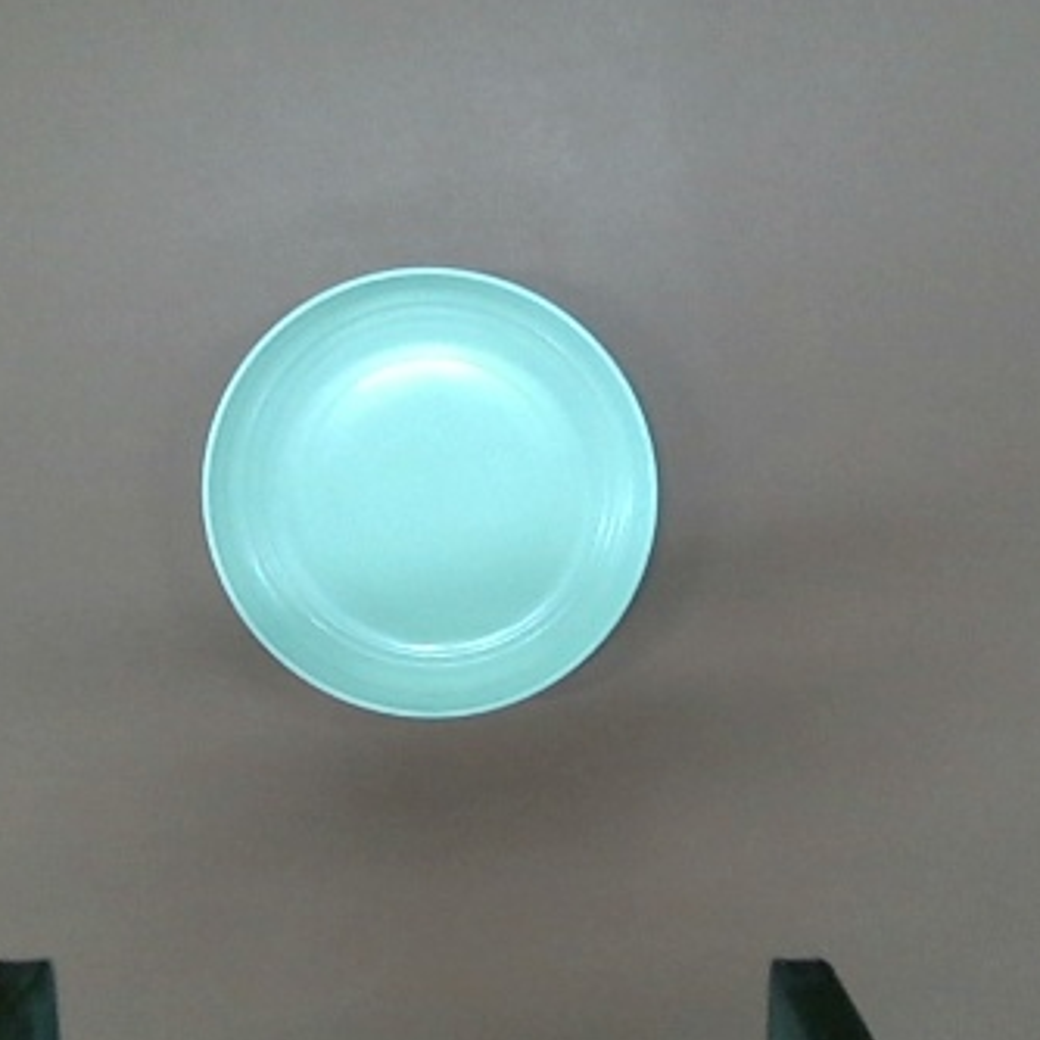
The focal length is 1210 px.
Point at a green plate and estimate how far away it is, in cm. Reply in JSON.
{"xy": [428, 496], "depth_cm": 54.4}
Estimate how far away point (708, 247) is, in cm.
53.3
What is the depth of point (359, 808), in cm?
57.3
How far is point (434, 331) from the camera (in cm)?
53.1
